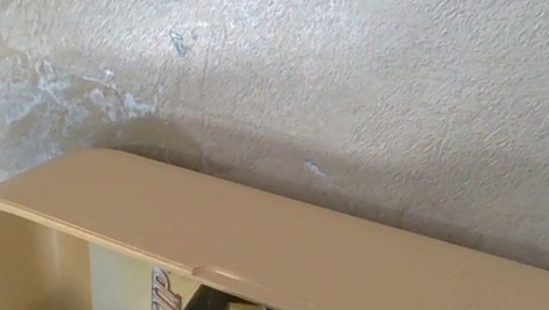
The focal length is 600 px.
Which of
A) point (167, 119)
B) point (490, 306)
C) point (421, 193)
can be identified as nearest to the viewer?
point (490, 306)

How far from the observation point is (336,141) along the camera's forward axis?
135 millimetres

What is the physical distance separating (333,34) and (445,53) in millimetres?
23

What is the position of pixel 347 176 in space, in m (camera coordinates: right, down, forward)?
(0.017, 0.005, 0.137)

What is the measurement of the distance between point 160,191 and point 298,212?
0.103 ft

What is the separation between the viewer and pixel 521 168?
0.12 m

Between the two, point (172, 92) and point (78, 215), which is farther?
point (172, 92)

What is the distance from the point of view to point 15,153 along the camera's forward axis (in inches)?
7.19

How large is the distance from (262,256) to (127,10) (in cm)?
7.2

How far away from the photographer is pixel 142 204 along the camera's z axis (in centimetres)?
12.8

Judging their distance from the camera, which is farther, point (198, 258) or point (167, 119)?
point (167, 119)

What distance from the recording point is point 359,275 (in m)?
0.11

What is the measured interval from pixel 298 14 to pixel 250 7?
0.44 inches

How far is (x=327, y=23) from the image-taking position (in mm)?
127

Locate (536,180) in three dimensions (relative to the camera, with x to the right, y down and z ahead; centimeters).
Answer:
(5.2, 0.5, 11.9)

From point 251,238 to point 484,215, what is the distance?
50 mm

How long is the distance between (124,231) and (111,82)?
0.05 meters

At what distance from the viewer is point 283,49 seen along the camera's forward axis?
0.13 meters

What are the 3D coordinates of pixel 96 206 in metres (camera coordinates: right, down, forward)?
(-0.038, 0.011, 0.125)

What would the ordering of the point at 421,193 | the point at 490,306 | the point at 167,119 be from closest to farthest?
the point at 490,306 < the point at 421,193 < the point at 167,119

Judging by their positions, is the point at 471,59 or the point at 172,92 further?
the point at 172,92

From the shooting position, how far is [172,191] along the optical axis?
5.26 inches

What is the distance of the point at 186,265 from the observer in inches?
4.24
